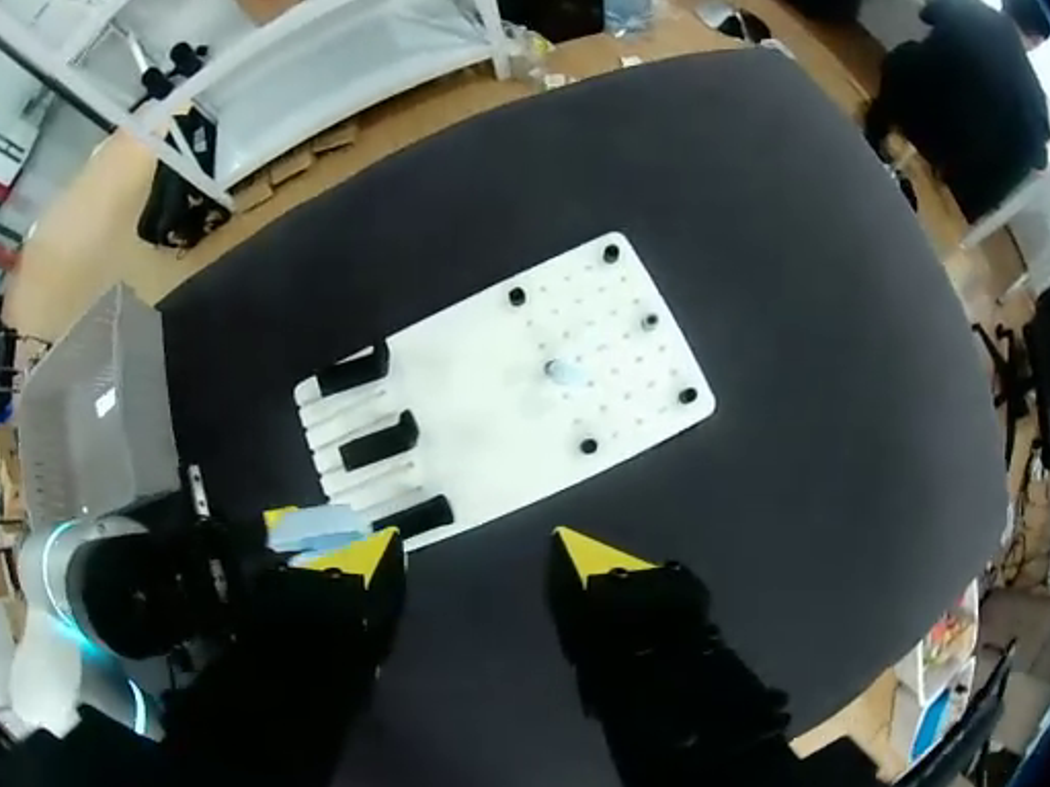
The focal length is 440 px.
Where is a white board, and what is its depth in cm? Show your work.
Location: (507, 423)
Edges: (455, 305), (544, 497)
Apparent span = √((544 - 455)² + (497 - 305)²) = 212 px
True span ≈ 15.7 cm
Depth = focal length · true span / apparent span = 440 · 15.7 / 212 = 32.6 cm
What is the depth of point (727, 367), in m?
0.292
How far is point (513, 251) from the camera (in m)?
0.336
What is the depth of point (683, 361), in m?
0.295
